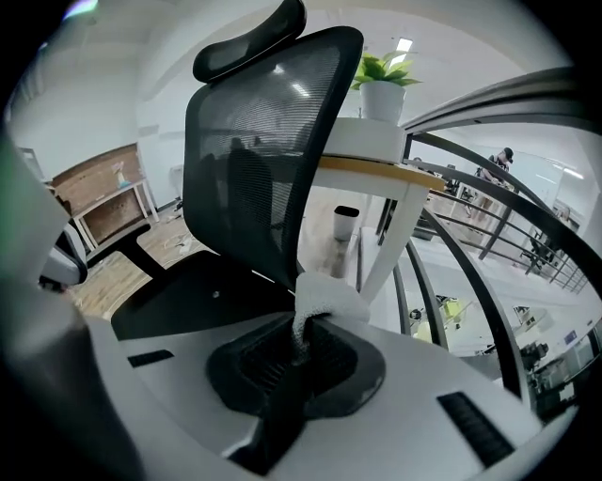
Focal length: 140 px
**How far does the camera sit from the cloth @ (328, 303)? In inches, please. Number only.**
3.8

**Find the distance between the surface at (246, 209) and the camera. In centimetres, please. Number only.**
26.2

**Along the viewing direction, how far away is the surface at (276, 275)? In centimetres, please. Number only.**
30.0

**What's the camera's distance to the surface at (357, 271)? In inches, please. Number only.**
39.5

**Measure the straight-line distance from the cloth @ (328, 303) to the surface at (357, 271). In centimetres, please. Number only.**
100.1

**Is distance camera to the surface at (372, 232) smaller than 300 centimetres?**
Yes

